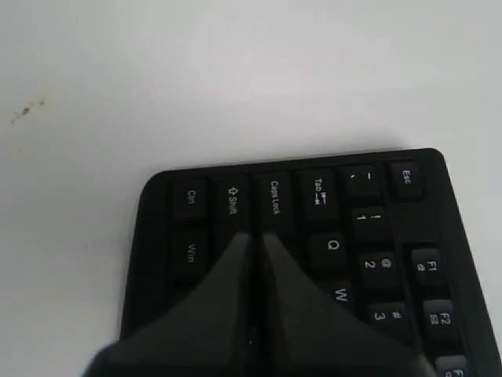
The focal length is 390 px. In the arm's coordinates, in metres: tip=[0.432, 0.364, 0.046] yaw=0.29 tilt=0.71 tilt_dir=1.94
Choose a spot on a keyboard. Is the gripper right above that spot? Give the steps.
Keyboard: at (369, 223)
Going straight down, the gripper lands at: (258, 291)
Error right in the image ≈ 0.046 m
Error up in the image ≈ 0.026 m
Image right, in the arm's axes = (cos(yaw), sin(yaw)) = (cos(0.29), sin(0.29)) = (0.958, 0.286)
Image up, in the arm's axes = (-sin(yaw), cos(yaw)) = (-0.286, 0.958)
Move = error right * image right + error up * image up = 0.046 * (0.958, 0.286) + 0.026 * (-0.286, 0.958) = (0.037, 0.038) m
Goal = tip + move = (0.432, 0.364) + (0.037, 0.038) = (0.469, 0.402) m
Length of the move = sqrt(0.037^2 + 0.038^2) = 0.053 m
Lined up (within 0.02 m)? 0.053 >= 0.02, so no
